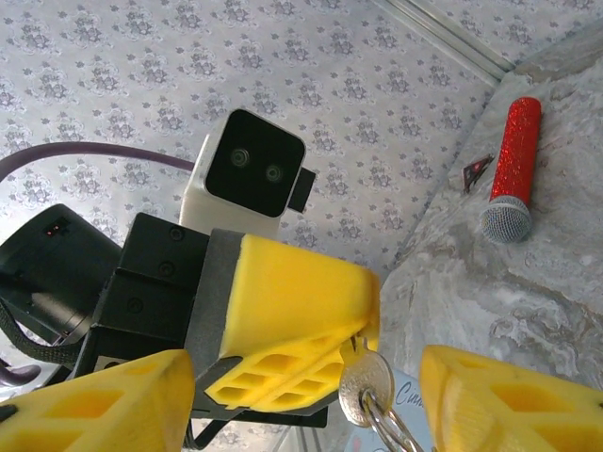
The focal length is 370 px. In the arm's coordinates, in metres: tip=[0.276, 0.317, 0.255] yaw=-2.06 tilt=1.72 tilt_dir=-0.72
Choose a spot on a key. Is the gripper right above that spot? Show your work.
Key: pixel (366, 381)
Where the gripper would land: (306, 365)
Gap right in the image ≈ 0.009 m
Gap up in the image ≈ -0.010 m
Image right, in the arm's axes = (cos(yaw), sin(yaw)) = (cos(-2.06), sin(-2.06)) = (-0.470, -0.883)
Image up, in the arm's axes = (-sin(yaw), cos(yaw)) = (0.883, -0.470)
Move = gap right · image right + gap up · image up = 0.009 · (-0.470, -0.883) + (-0.010) · (0.883, -0.470) = (-0.013, -0.003) m
New position = tip + move = (0.276, 0.317) + (-0.013, -0.003) = (0.263, 0.314) m
Distance to move = √((-0.013)² + (-0.003)²) = 0.013 m
Lined up (within 0.02 m)? 0.013 < 0.02, so yes
